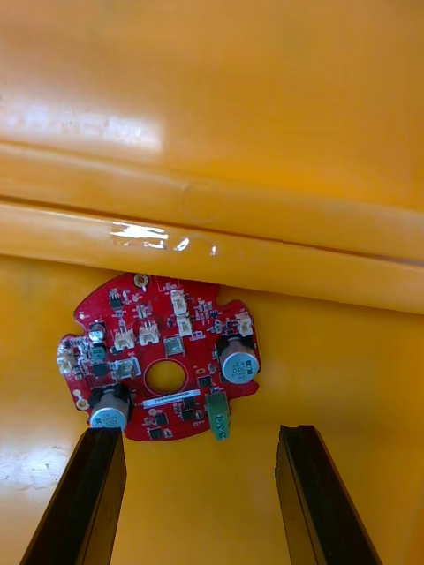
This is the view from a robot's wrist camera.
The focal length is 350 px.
[INFO] breadth of the grey capacitor at pixel column 236, row 362: 17 millimetres
[INFO] estimated depth of the glossy yellow bin at pixel column 300, row 165: 163 millimetres
[INFO] the green connector at pixel column 218, row 410 span: 21 millimetres
